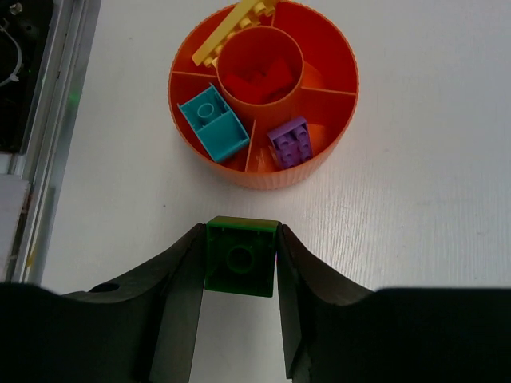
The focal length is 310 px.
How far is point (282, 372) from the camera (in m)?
0.298
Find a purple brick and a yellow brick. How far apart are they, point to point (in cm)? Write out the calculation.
Purple brick: pixel (290, 139), depth ≈ 25.1 cm
Yellow brick: pixel (208, 52), depth ≈ 25.7 cm
Difference across the image ≈ 9.9 cm
Depth difference = 25.7 − 25.1 = 0.6 cm
Distance = √(difference across the image² + depth difference²) = √(9.9² + 0.6²) = 9.9 cm
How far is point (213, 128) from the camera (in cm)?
22.8
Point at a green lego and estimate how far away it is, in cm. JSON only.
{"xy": [242, 250], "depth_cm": 13.8}
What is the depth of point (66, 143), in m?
0.350
